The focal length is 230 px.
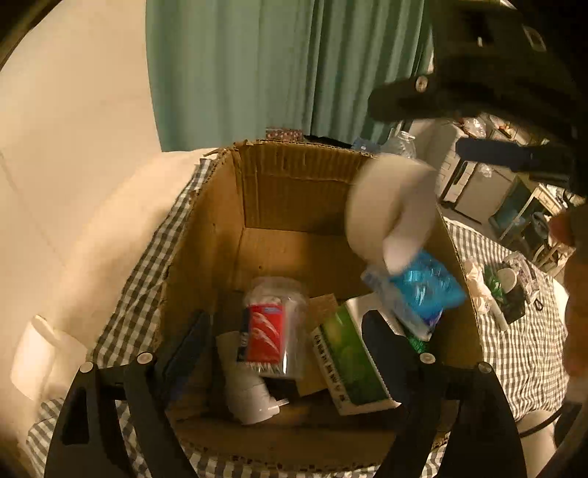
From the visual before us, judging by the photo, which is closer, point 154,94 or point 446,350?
point 446,350

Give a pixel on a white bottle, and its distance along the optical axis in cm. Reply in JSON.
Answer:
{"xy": [246, 396], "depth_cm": 16.2}

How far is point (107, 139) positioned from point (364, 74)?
5.832ft

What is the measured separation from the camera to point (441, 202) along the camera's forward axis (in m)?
1.404

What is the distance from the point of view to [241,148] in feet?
0.691

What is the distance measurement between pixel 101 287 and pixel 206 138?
0.576m

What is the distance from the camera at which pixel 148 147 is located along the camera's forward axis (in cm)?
37.3

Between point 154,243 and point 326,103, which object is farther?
point 326,103

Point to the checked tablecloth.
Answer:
(521, 353)

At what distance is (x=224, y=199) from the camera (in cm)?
21.3

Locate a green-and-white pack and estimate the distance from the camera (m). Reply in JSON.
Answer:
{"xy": [349, 363], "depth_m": 0.145}

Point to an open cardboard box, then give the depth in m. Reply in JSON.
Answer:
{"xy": [294, 183], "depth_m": 0.248}

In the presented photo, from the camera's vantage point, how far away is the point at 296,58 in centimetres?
109.7

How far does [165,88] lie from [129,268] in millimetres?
497

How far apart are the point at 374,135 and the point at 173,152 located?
170.6 cm

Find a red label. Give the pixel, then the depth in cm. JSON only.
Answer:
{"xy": [273, 327], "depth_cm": 17.1}

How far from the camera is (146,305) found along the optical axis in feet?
0.788

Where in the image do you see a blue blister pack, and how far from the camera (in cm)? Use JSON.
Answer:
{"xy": [422, 287], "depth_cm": 12.4}

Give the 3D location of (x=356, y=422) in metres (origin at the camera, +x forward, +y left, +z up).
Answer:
(0.175, -0.073, -0.176)

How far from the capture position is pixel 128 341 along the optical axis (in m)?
0.207

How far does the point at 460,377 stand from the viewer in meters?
0.054

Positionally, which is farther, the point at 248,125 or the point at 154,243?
the point at 248,125

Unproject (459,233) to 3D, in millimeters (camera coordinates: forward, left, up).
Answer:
(356, -351, 35)
